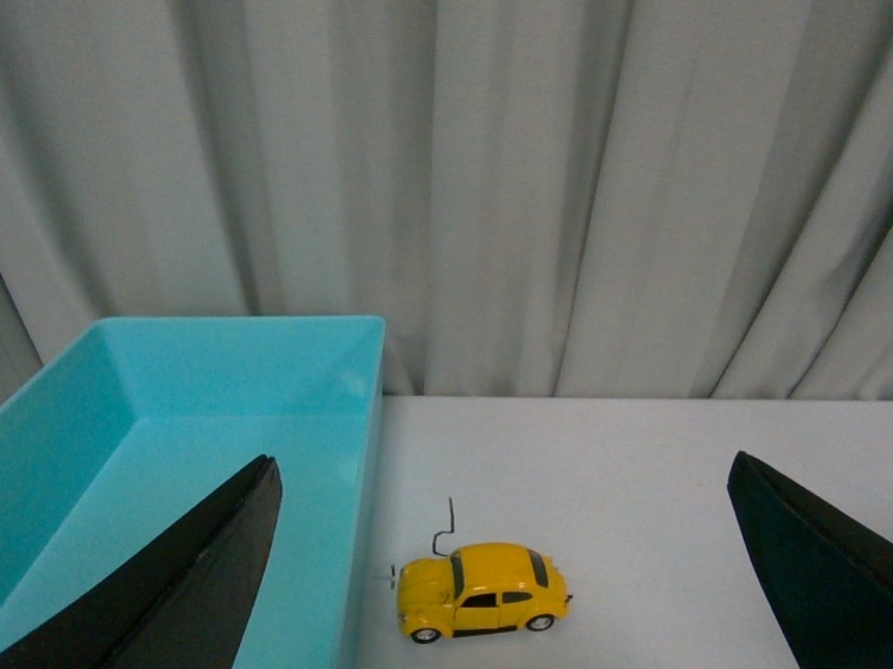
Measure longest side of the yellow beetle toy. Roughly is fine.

11 cm

